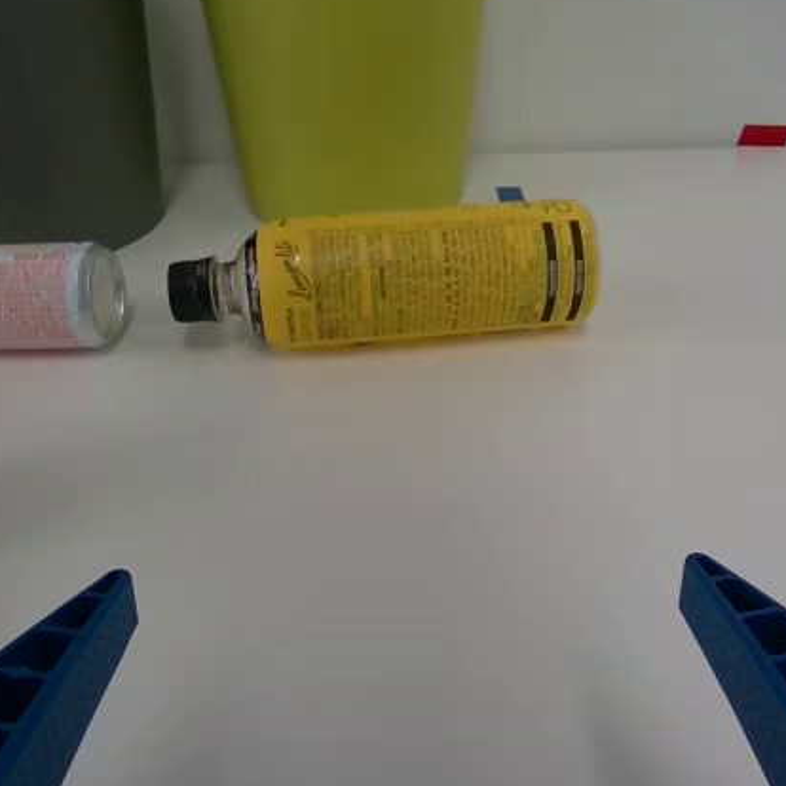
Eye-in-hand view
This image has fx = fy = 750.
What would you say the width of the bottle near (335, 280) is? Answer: To grasp the bottle near (335, 280), the gripper must open about 2.4 inches.
